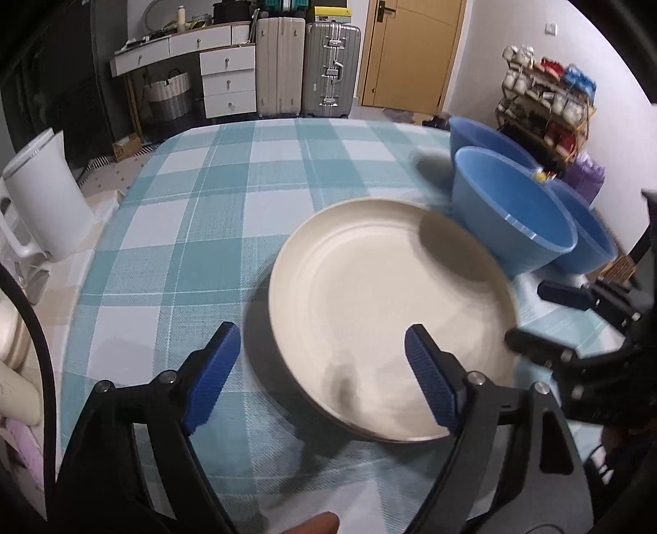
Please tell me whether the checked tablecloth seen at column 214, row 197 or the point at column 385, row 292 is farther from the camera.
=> checked tablecloth seen at column 214, row 197
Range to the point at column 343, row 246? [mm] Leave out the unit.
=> 266
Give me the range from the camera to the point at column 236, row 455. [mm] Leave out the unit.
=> 142
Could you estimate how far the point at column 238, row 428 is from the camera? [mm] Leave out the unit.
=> 158
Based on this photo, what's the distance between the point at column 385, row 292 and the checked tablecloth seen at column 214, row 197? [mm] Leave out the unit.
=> 270
